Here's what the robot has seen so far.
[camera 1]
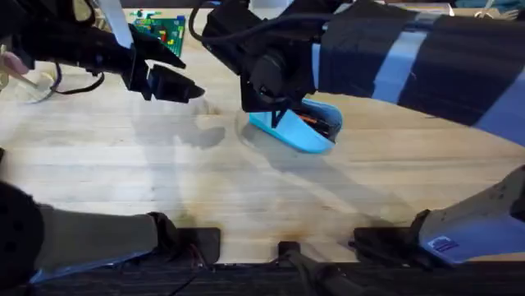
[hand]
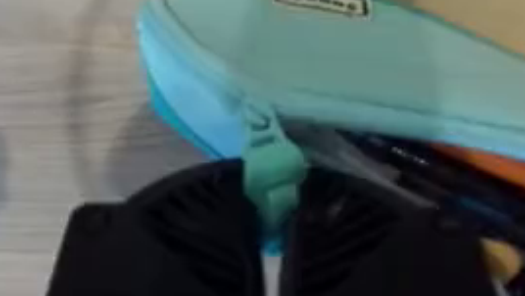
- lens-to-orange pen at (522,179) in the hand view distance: 249 millimeters
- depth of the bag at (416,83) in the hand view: 209 millimeters
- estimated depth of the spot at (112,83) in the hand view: 293 millimeters
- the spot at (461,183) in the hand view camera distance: 249 millimeters
